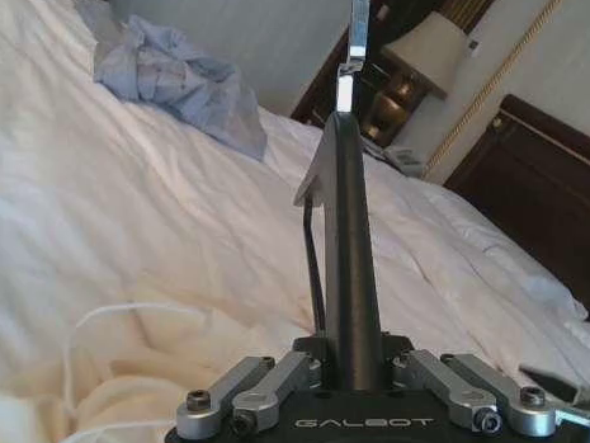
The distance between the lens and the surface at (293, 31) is 3.66 m.
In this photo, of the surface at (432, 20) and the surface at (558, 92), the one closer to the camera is the surface at (558, 92).
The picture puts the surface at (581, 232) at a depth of 1.89 m.
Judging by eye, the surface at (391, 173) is 1.83 m from the camera.
